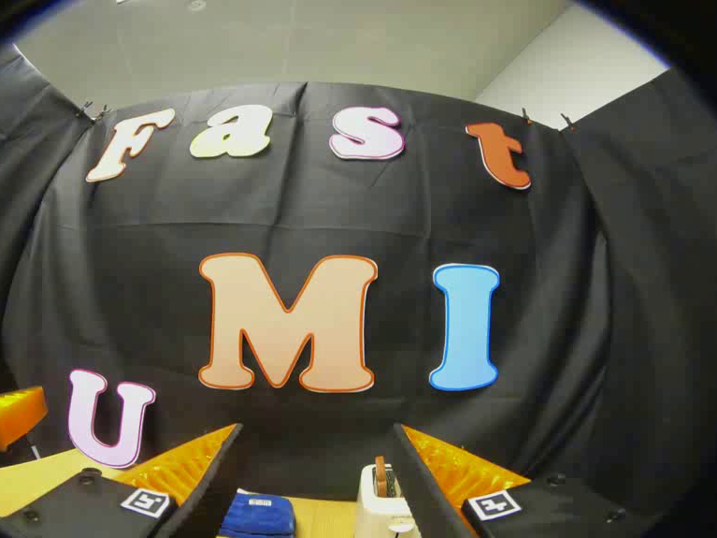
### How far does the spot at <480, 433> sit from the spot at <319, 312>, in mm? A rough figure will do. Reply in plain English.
Taking depth into account, the spot at <319, 312> and the spot at <480, 433> are 461 millimeters apart.

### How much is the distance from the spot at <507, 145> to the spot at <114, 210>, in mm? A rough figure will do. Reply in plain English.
Straight-line distance, the spot at <507, 145> to the spot at <114, 210>: 1153 millimeters.

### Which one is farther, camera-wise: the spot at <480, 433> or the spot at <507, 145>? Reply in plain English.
Looking at the spot at <480, 433> and the spot at <507, 145>, the one further back is the spot at <507, 145>.

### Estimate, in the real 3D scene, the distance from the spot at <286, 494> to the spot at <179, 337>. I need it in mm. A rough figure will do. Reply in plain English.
The real-world distance between the spot at <286, 494> and the spot at <179, 337> is approximately 480 millimeters.

